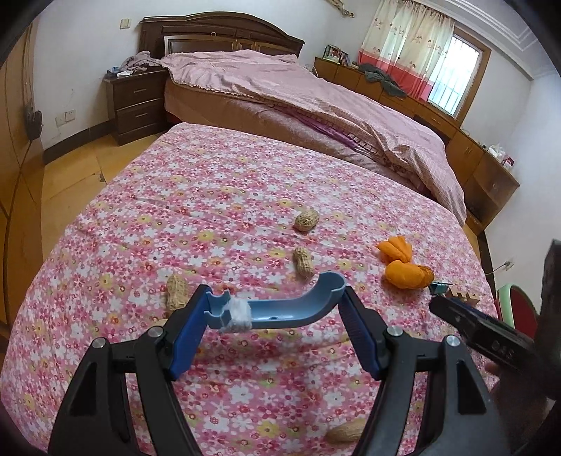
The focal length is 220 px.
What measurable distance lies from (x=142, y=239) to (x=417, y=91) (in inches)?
136.53

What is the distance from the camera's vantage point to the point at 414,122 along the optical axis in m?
1.506

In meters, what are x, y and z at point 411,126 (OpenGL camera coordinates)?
(1.035, 0.825, -1.294)

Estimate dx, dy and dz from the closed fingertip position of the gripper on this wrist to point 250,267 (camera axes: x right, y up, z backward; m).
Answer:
(-0.021, 0.008, -0.031)

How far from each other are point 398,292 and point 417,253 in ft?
0.263

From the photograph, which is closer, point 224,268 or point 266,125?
point 224,268

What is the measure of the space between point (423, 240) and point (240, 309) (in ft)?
0.852

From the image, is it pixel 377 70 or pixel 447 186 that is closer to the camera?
pixel 447 186

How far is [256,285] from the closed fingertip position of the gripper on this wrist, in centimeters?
2.8

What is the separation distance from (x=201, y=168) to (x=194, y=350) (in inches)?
8.08

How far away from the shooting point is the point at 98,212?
0.509 feet

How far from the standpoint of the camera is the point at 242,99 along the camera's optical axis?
2.822 feet

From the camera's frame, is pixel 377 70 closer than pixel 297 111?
No

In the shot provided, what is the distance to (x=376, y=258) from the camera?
0.653 feet

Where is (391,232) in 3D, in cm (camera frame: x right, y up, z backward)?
(13.8, 0.0, -23.7)

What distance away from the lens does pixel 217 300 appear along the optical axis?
10.6cm

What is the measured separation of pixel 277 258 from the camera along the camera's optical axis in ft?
0.570

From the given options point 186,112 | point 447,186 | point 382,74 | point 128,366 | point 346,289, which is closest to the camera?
point 128,366

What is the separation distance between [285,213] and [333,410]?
0.177 meters

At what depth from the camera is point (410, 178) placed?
24.46 inches

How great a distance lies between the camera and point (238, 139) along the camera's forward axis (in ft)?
0.988

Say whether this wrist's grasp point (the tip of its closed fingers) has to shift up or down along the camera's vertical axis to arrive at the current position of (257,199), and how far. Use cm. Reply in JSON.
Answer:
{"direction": "up", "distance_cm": 6.8}

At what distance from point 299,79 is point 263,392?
1873 mm

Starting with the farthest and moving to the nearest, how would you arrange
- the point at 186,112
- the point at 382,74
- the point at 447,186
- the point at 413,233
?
the point at 382,74 > the point at 186,112 > the point at 447,186 > the point at 413,233

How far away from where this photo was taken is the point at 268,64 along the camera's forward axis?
150.8cm

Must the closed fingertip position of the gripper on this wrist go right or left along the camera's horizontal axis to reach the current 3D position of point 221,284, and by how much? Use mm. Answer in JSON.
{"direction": "left", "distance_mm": 39}

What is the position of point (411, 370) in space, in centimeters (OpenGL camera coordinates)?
(4.3, -4.5, -4.9)
